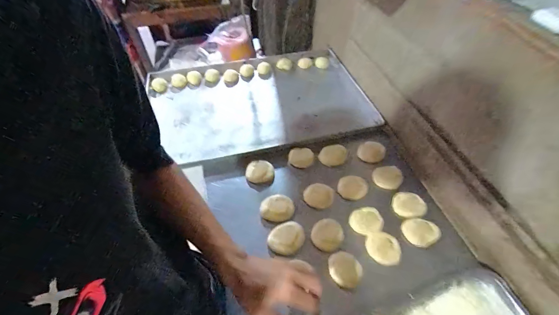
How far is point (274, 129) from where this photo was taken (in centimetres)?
84.1

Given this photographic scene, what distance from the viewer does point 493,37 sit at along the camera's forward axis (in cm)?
47.5

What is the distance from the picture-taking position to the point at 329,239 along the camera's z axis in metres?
0.608

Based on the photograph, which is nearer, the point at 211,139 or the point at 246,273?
the point at 246,273

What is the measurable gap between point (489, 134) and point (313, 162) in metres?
0.398

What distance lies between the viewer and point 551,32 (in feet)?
1.395

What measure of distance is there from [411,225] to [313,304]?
365 mm

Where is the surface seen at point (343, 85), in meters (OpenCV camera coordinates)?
(0.232, -0.260, 0.972)

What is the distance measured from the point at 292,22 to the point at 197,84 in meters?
0.580

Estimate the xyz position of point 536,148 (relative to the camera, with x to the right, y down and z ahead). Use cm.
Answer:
(45.4, -1.6, 47.3)

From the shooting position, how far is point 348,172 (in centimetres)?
73.3

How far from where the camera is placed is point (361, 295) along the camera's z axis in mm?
538

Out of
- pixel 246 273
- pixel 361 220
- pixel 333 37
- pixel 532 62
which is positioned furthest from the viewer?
pixel 333 37

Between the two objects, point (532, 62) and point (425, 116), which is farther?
point (425, 116)

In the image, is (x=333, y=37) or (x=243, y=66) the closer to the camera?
(x=243, y=66)

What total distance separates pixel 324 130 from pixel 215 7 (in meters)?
1.230

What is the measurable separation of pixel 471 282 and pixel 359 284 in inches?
8.94

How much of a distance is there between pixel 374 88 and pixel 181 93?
664 millimetres

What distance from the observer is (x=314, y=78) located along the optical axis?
3.299ft

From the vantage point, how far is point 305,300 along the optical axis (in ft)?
1.264

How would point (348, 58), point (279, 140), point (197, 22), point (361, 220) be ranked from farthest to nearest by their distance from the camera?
point (197, 22)
point (348, 58)
point (279, 140)
point (361, 220)

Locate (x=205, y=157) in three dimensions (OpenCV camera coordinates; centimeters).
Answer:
(-20.9, 0.0, 75.5)

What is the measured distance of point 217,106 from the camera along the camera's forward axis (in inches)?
35.06
